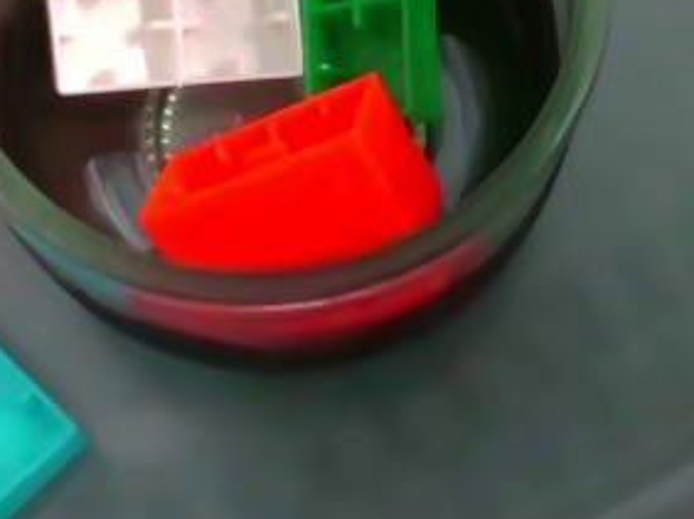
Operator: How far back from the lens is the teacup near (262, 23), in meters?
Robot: Estimated at 0.197m.
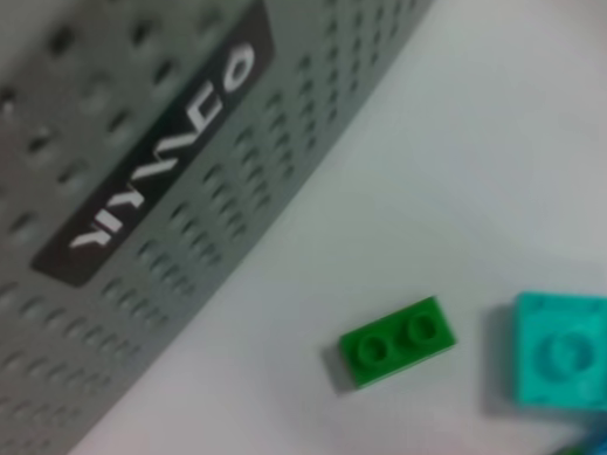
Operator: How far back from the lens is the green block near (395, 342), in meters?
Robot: Estimated at 0.209m.
